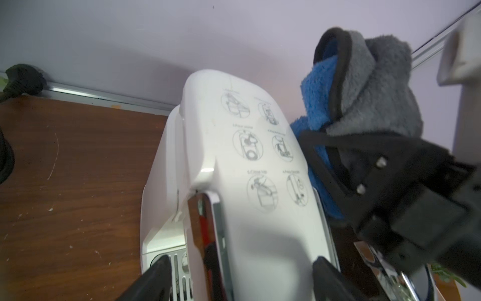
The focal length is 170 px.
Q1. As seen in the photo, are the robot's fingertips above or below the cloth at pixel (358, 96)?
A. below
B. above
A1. A

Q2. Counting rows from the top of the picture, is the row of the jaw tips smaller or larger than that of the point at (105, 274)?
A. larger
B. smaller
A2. B

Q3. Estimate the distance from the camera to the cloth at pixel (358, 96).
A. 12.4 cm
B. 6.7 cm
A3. A

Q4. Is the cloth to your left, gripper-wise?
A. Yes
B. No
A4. B

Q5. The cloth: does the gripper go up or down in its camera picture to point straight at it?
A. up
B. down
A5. A

